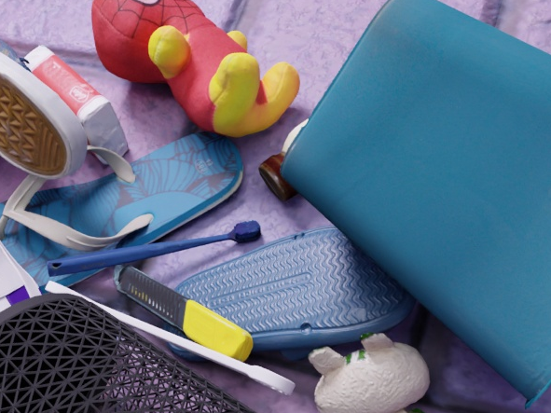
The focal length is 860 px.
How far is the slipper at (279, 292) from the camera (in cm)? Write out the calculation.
Edge pixels: (175, 287), (414, 303)
Actual span across the view ≈ 19.3 cm
Span in pixels = sqrt((414 - 175)^2 + (303 - 287)^2) = 240 px
Depth = focal length * actual span / span in pixels = 860 * 19.3 / 240 = 69.2 cm
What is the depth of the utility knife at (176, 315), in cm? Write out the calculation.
Edge pixels: (113, 275), (250, 353)
Actual span across the view ≈ 12.9 cm
Span in pixels = sqrt((250 - 113)^2 + (353 - 275)^2) = 158 px
Depth = focal length * actual span / span in pixels = 860 * 12.9 / 158 = 70.2 cm
